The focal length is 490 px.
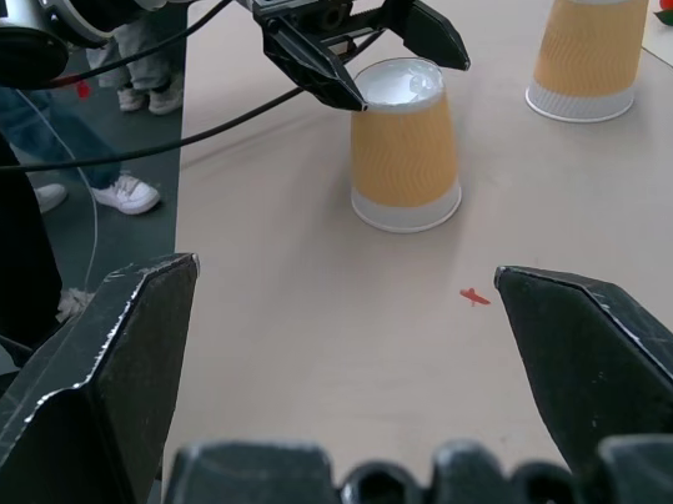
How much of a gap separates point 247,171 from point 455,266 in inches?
7.06

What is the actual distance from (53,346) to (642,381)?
7.6 cm

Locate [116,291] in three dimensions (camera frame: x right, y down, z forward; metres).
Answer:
(-0.032, 0.006, 0.070)

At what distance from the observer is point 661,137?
0.35 metres

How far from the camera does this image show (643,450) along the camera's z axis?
5.5 cm

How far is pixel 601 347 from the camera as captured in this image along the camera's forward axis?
7.2cm

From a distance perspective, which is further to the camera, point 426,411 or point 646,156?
point 646,156

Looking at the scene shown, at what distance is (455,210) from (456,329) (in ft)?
0.30

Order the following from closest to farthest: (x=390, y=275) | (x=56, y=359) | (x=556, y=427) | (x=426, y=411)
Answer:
(x=56, y=359), (x=556, y=427), (x=426, y=411), (x=390, y=275)

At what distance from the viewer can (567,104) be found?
14.61 inches

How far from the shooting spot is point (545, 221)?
0.31 metres

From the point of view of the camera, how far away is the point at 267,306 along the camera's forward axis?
298mm

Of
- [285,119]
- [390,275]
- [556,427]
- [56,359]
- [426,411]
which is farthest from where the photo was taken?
[285,119]

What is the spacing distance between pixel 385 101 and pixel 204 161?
18.7 centimetres

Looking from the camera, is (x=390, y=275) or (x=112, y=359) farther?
(x=390, y=275)

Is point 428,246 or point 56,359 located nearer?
point 56,359

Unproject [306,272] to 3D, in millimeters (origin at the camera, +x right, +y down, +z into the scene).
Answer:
(-19, 13, 311)

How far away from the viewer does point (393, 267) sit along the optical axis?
0.30 meters

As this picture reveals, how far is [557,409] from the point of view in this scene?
0.275ft

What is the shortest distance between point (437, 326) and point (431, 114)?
0.12 m

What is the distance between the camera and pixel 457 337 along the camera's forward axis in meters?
0.27

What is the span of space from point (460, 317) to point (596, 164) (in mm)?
162

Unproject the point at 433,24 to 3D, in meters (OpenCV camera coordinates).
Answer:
(0.061, -0.144, 0.312)
